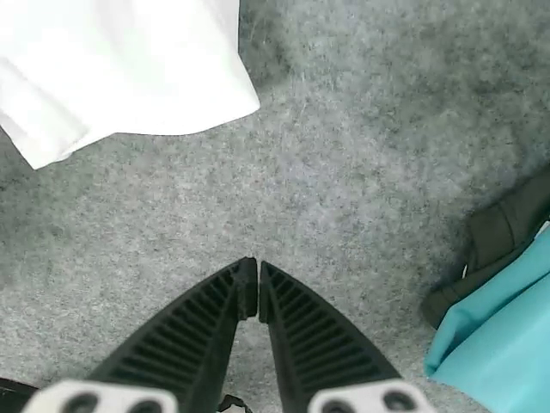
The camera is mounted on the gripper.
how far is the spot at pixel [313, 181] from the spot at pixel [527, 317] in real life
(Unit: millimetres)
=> 129 mm
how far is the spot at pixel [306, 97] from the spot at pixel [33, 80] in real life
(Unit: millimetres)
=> 135 mm
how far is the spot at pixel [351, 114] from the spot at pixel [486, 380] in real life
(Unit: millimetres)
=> 161 mm
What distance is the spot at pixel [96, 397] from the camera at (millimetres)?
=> 71 mm
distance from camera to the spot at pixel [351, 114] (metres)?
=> 0.200 m
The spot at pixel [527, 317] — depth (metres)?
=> 0.196 m
